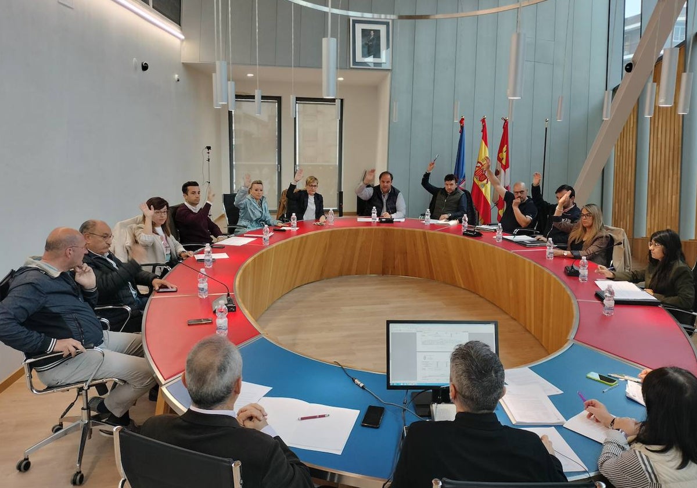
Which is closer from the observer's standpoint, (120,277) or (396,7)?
(120,277)

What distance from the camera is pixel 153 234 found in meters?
4.15

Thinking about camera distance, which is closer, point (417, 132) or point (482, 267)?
point (482, 267)

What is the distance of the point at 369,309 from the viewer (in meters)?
5.16

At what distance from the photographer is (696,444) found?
1.43m

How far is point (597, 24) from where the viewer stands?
8672mm

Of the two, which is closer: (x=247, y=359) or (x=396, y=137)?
(x=247, y=359)

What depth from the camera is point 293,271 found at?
18.5 feet

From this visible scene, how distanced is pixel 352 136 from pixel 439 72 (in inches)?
97.8

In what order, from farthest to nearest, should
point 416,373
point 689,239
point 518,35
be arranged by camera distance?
point 689,239 → point 518,35 → point 416,373

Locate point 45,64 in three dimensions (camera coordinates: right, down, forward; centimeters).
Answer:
(-258, -153, 429)

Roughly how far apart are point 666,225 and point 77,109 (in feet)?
24.5

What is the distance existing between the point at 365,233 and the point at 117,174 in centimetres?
301

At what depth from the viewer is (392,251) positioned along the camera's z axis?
6508 mm

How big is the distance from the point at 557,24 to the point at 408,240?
5.26 meters

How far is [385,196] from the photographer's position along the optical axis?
707 cm

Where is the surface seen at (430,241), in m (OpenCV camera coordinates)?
(1.00, -0.03, 6.11)

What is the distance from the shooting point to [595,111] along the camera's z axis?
8.86 metres

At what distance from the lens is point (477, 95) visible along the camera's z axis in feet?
28.8

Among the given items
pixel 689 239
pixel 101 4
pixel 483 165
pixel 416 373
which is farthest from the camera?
pixel 483 165

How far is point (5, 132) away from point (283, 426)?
333 centimetres

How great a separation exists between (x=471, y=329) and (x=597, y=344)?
86cm

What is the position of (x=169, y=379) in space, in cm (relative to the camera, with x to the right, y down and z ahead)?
(-73, 55, 205)
